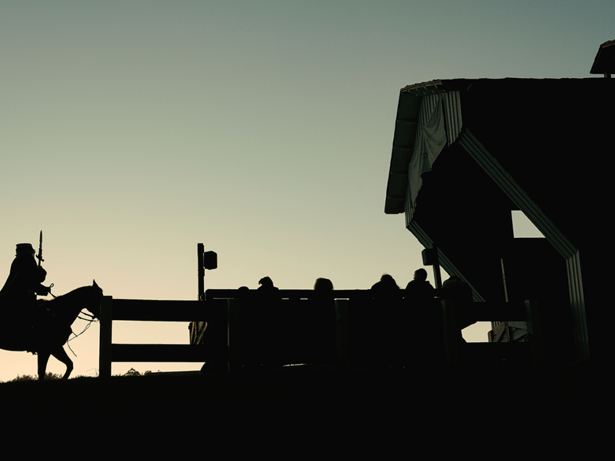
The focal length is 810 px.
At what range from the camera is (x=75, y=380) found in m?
12.3

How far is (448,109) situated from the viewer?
16.3 meters

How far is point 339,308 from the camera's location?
43.9ft

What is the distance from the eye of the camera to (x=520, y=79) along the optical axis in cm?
1568

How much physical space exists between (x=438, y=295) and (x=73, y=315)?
7663 mm

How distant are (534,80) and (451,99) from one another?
1.61 meters

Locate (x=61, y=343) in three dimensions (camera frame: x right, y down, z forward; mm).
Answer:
(-5134, 2367, 16841)

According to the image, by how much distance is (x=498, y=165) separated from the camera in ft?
49.2

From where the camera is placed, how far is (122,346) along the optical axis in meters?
12.7

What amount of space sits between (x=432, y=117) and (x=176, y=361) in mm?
8381

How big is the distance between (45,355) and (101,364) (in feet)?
15.2

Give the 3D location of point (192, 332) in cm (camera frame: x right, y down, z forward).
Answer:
(-257, 228, 1812)

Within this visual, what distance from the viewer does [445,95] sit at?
16.5m

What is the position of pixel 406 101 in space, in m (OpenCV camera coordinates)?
(2.43, -3.16, 19.89)

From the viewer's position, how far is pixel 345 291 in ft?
51.2

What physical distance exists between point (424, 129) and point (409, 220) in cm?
395

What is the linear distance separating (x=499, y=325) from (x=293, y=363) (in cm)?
1026

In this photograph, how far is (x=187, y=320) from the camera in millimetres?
13116
